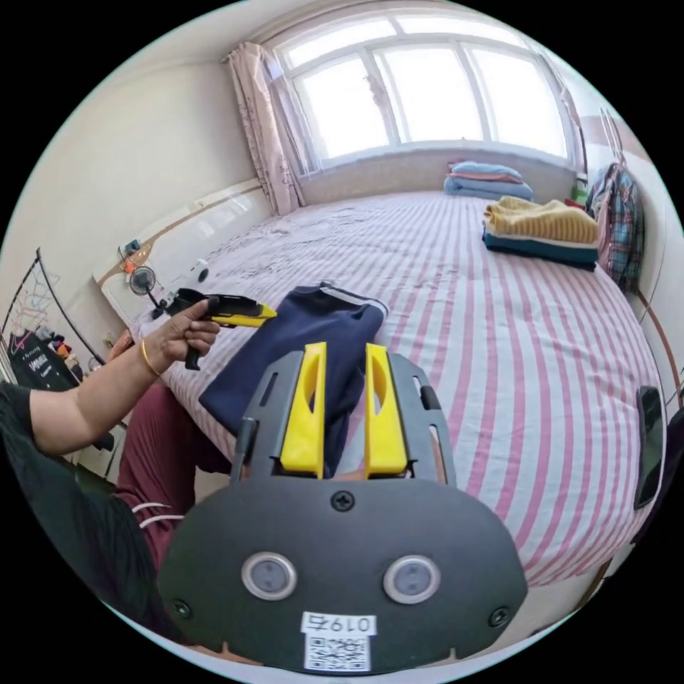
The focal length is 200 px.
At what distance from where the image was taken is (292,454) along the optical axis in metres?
0.061

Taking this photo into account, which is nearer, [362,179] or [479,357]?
[479,357]

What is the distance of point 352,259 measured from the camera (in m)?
0.607

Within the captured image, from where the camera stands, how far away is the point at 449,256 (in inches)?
18.51

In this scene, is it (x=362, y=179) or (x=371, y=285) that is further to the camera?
(x=362, y=179)

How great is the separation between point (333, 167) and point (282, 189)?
64.3 centimetres

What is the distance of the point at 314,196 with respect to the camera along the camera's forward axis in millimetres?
1979

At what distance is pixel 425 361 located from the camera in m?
0.274

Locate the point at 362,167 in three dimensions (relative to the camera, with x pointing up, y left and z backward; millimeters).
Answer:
(1790, -185, -1527)

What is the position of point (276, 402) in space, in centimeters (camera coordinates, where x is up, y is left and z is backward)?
(-2.3, 2.8, -7.8)

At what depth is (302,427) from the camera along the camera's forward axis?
70 millimetres

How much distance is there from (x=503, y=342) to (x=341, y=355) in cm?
24.5

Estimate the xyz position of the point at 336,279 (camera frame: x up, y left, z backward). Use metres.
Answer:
(0.184, 0.020, -0.532)

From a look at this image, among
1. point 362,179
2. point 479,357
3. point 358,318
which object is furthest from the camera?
point 362,179

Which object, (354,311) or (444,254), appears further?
(444,254)

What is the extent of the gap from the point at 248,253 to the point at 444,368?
54.05 inches

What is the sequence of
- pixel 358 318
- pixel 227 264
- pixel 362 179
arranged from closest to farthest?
pixel 358 318, pixel 227 264, pixel 362 179

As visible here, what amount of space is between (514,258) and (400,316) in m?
0.402

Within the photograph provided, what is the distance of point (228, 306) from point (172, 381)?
15.68 inches

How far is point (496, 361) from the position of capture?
0.230 meters

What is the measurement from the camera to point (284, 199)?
192.2cm

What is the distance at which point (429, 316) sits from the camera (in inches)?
13.28

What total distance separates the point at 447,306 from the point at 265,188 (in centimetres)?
266.0
